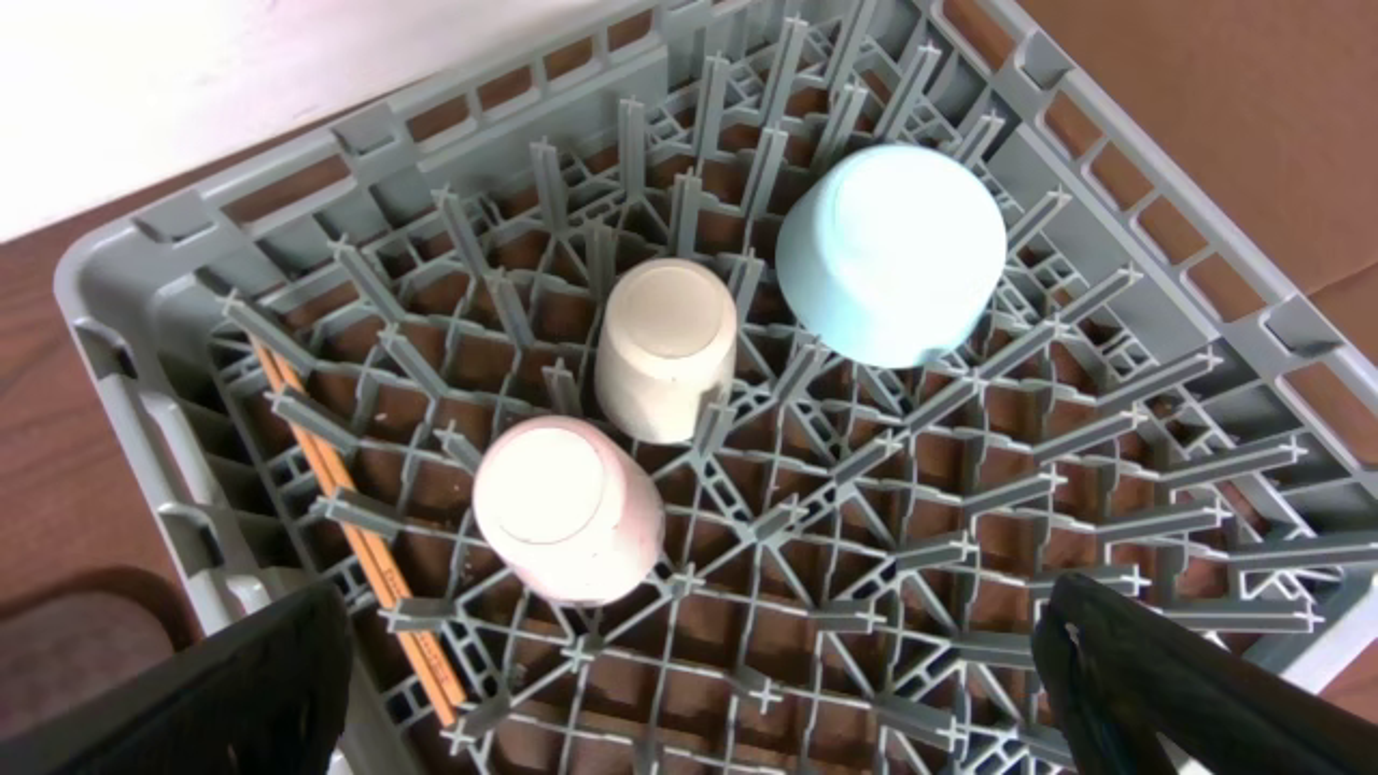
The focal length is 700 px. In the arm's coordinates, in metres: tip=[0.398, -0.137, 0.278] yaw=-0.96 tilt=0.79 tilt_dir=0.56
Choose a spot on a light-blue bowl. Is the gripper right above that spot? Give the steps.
Light-blue bowl: pixel (892, 233)
Going straight down, the gripper lands at: (654, 647)
Error right in the picture: about 0.108 m
Error up in the picture: about 0.188 m
Picture right, in the arm's axes = (cos(yaw), sin(yaw)) = (cos(-0.96), sin(-0.96)) = (0.574, -0.819)
Picture up, in the arm's axes = (-sin(yaw), cos(yaw)) = (0.819, 0.574)
Move = error right * picture right + error up * picture up = 0.108 * (0.574, -0.819) + 0.188 * (0.819, 0.574) = (0.216, 0.019) m
Goal = tip + move = (0.398, -0.137) + (0.216, 0.019) = (0.614, -0.118) m
Length of the move = sqrt(0.216^2 + 0.019^2) = 0.217 m
Lined up (within 0.02 m)? 0.217 >= 0.02, so no
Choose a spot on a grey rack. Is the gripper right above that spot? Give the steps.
Grey rack: pixel (414, 246)
Going straight down, the gripper lands at: (654, 647)
Error right in the picture: about -0.147 m
Error up in the picture: about 0.220 m
Picture right, in the arm's axes = (cos(yaw), sin(yaw)) = (cos(-0.96), sin(-0.96)) = (0.574, -0.819)
Picture up, in the arm's axes = (-sin(yaw), cos(yaw)) = (0.819, 0.574)
Move = error right * picture right + error up * picture up = -0.147 * (0.574, -0.819) + 0.220 * (0.819, 0.574) = (0.096, 0.247) m
Goal = tip + move = (0.398, -0.137) + (0.096, 0.247) = (0.494, 0.110) m
Length of the move = sqrt(0.096^2 + 0.247^2) = 0.265 m
Lined up (within 0.02 m)? 0.265 >= 0.02, so no
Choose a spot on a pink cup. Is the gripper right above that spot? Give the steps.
Pink cup: pixel (567, 498)
Going straight down, the gripper lands at: (654, 647)
Error right in the picture: about -0.035 m
Error up in the picture: about 0.050 m
Picture right, in the arm's axes = (cos(yaw), sin(yaw)) = (cos(-0.96), sin(-0.96)) = (0.574, -0.819)
Picture up, in the arm's axes = (-sin(yaw), cos(yaw)) = (0.819, 0.574)
Move = error right * picture right + error up * picture up = -0.035 * (0.574, -0.819) + 0.050 * (0.819, 0.574) = (0.021, 0.057) m
Goal = tip + move = (0.398, -0.137) + (0.021, 0.057) = (0.419, -0.080) m
Length of the move = sqrt(0.021^2 + 0.057^2) = 0.061 m
Lined up (within 0.02 m)? 0.061 >= 0.02, so no
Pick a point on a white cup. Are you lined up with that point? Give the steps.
White cup: pixel (668, 341)
Going straight down, the gripper lands at: (654, 647)
Error right in the picture: about 0.001 m
Error up in the picture: about 0.122 m
Picture right, in the arm's axes = (cos(yaw), sin(yaw)) = (cos(-0.96), sin(-0.96)) = (0.574, -0.819)
Picture up, in the arm's axes = (-sin(yaw), cos(yaw)) = (0.819, 0.574)
Move = error right * picture right + error up * picture up = 0.001 * (0.574, -0.819) + 0.122 * (0.819, 0.574) = (0.100, 0.069) m
Goal = tip + move = (0.398, -0.137) + (0.100, 0.069) = (0.498, -0.068) m
Length of the move = sqrt(0.100^2 + 0.069^2) = 0.121 m
Lined up (within 0.02 m)? 0.121 >= 0.02, so no
